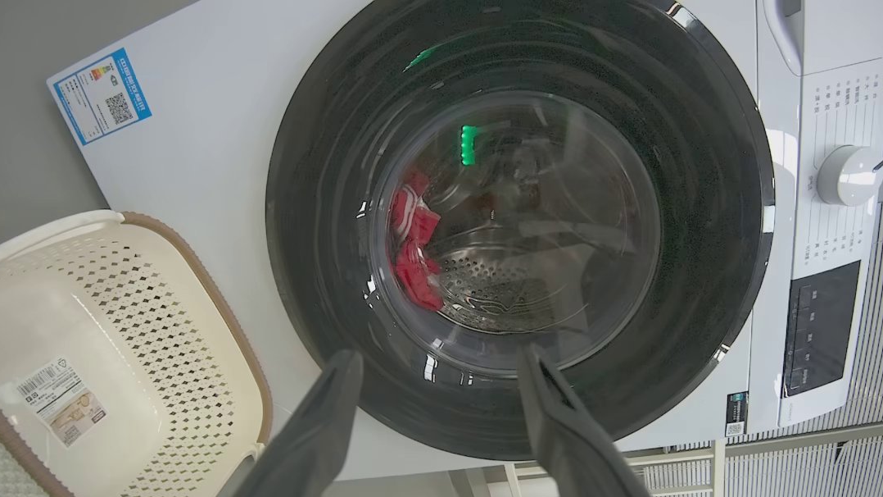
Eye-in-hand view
object width the sticker @ x=99, y=93 (cm): 7
